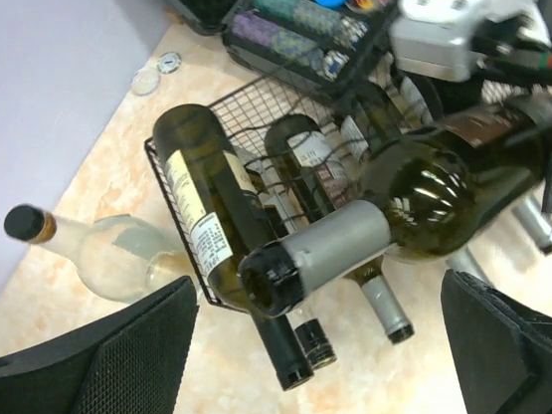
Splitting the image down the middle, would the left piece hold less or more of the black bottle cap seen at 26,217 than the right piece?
More
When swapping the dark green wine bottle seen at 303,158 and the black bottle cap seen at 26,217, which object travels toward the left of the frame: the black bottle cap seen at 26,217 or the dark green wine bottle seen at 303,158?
The dark green wine bottle
